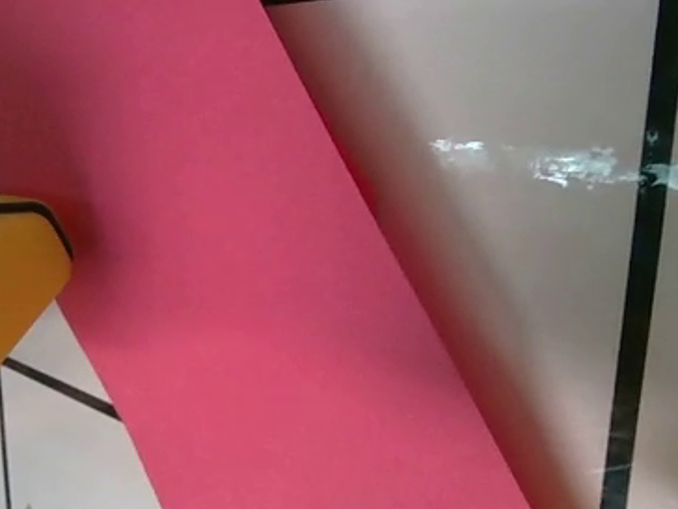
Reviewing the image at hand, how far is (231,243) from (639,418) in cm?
8.0

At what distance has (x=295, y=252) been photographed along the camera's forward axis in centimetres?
13.5

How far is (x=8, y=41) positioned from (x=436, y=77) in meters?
0.112

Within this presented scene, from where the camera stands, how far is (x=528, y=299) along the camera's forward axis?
0.114m

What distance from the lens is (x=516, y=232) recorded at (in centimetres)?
11.4

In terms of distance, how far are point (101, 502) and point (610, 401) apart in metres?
0.155

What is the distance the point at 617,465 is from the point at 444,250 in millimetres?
43

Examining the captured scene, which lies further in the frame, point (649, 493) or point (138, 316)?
point (138, 316)

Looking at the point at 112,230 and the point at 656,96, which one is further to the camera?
the point at 112,230

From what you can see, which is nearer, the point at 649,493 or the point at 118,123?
the point at 649,493

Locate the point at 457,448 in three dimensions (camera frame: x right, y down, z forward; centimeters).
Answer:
(2.0, 3.2, 12.0)

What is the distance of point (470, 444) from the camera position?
0.119 meters

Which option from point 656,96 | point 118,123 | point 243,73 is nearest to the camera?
point 656,96

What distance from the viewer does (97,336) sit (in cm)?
17.7

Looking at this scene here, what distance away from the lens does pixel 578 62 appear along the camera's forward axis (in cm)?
10.5

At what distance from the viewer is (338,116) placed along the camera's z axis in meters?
0.134

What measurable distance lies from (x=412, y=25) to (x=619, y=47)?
0.034 meters

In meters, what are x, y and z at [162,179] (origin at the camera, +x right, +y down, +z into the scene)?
(-0.036, -0.015, 0.153)

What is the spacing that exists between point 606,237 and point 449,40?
0.040m

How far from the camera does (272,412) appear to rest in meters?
0.145

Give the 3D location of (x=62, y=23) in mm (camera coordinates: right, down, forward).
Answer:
(-61, -50, 163)

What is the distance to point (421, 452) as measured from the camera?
12.5 centimetres

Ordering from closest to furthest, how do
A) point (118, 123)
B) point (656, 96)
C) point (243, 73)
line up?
1. point (656, 96)
2. point (243, 73)
3. point (118, 123)
